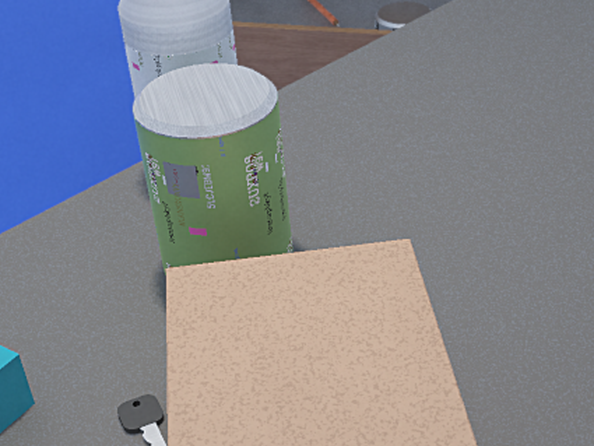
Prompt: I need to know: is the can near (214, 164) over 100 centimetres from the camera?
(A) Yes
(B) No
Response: B

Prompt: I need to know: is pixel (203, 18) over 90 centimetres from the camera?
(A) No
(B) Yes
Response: A

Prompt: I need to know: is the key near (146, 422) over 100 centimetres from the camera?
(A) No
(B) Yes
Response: A

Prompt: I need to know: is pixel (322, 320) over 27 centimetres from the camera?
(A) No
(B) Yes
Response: B

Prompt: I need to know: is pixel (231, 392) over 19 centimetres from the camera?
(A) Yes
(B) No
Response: A

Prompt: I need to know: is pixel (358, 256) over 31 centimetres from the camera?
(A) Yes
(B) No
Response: A

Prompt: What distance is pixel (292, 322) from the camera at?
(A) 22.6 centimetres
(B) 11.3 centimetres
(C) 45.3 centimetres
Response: C

